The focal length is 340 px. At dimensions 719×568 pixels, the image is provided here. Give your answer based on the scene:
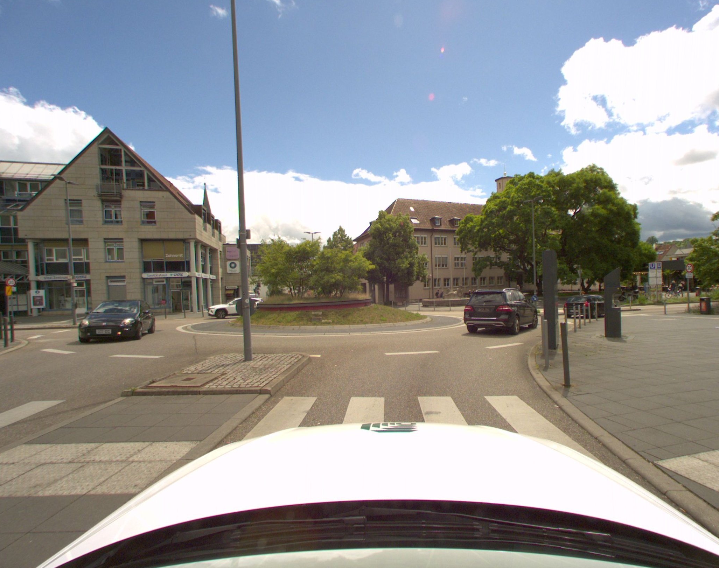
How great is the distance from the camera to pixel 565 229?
3812 cm

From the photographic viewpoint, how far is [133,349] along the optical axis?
10.5 m

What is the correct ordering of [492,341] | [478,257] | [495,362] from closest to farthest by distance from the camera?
[495,362], [492,341], [478,257]

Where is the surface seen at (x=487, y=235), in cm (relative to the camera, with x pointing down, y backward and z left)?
(-602, -4139, -1613)

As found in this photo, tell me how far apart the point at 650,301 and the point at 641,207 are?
19.6 metres

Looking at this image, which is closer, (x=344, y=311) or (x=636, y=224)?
(x=344, y=311)

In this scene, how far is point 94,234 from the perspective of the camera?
32.1 meters

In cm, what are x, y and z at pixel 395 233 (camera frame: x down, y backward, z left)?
(-642, -4435, -484)

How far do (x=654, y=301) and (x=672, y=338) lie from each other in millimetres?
28874

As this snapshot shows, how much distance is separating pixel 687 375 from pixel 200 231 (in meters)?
37.7

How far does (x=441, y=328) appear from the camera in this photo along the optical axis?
15699mm

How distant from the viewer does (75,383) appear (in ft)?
21.5

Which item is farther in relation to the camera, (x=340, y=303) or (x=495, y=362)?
(x=340, y=303)

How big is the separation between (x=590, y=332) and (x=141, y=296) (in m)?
35.6

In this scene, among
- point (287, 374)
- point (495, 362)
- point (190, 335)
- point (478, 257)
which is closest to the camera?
point (287, 374)

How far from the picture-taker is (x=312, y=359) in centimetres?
802

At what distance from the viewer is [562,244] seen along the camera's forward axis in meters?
42.5

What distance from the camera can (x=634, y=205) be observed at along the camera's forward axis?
43371 millimetres

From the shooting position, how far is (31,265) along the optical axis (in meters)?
31.5

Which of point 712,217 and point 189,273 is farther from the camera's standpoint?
point 189,273

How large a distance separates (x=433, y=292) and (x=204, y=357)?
161 feet

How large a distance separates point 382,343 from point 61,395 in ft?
23.9

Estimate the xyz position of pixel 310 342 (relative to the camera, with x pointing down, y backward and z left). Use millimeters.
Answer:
(1923, -11407, 1582)
